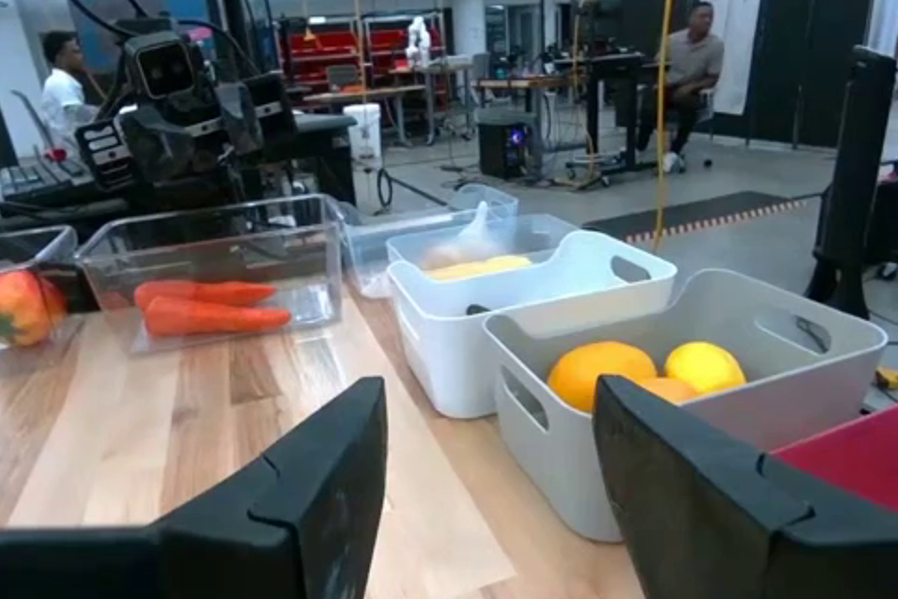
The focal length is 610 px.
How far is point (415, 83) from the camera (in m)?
5.159
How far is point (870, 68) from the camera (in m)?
1.934
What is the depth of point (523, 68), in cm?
509.2
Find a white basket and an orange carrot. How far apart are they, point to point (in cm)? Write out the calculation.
White basket: pixel (561, 273), depth ≈ 55.2 cm
Orange carrot: pixel (174, 316), depth ≈ 57.2 cm
Difference in the image plane ≈ 36.1 cm
Depth difference = 57.2 − 55.2 = 2.0 cm
Distance = √(difference in the image plane² + depth difference²) = √(36.1² + 2.0²) = 36.2 cm
